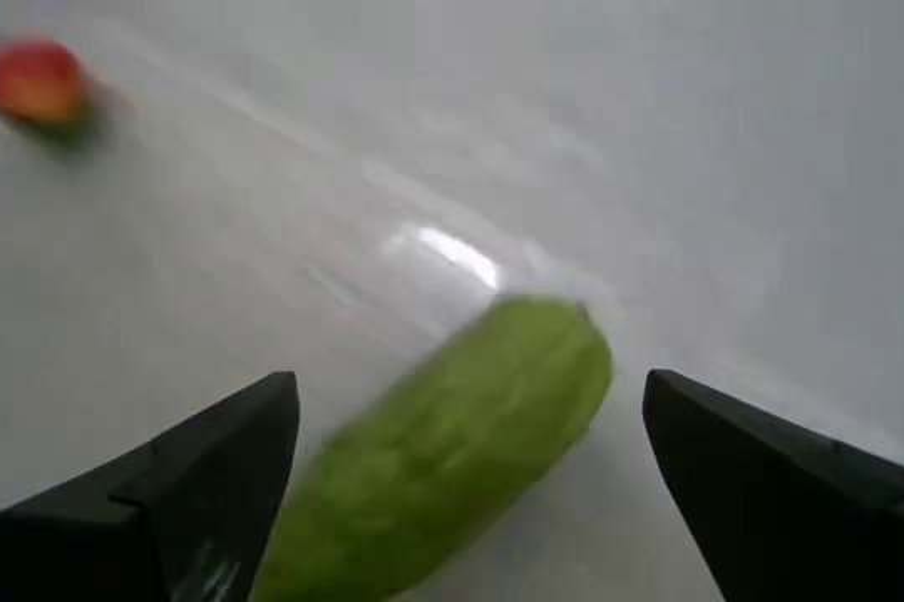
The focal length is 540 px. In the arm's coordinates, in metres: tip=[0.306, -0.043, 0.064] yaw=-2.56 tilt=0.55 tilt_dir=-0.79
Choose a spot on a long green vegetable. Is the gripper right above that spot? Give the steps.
Long green vegetable: at (449, 437)
Where the gripper would land: (476, 394)
Offset right in the picture ≈ -0.007 m
Offset up in the picture ≈ -0.011 m
Picture right, in the arm's axes = (cos(yaw), sin(yaw)) = (cos(-2.56), sin(-2.56)) = (-0.836, -0.549)
Picture up, in the arm's axes = (-sin(yaw), cos(yaw)) = (0.549, -0.836)
Move = offset right × picture right + offset up × picture up = -0.007 × (-0.836, -0.549) + (-0.011) × (0.549, -0.836) = (0.000, 0.013) m
Target = tip + move = (0.306, -0.043) + (0.000, 0.013) = (0.306, -0.030) m
Length of the move = √(0.000² + 0.013²) = 0.013 m
Lined up (within 0.02 m)? 0.013 < 0.02, so yes
